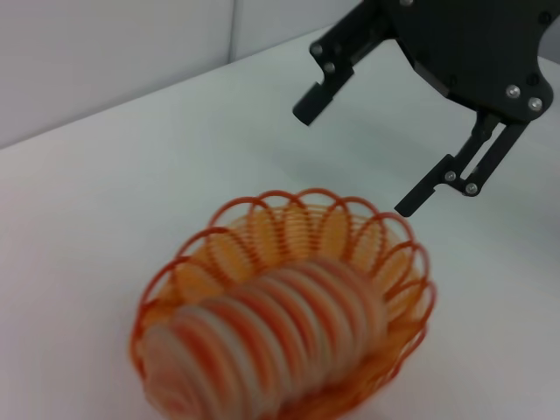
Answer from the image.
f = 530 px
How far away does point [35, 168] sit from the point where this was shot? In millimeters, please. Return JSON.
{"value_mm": 404}
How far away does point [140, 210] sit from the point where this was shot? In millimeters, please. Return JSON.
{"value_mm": 384}
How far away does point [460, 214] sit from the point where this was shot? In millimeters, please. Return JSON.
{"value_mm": 436}
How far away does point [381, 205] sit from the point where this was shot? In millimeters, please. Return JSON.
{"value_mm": 431}
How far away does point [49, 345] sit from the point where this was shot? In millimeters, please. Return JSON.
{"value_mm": 294}
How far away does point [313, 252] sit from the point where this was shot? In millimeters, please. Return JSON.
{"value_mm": 336}
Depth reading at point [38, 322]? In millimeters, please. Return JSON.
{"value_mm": 303}
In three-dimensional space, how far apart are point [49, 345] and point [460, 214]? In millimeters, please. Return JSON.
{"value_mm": 317}
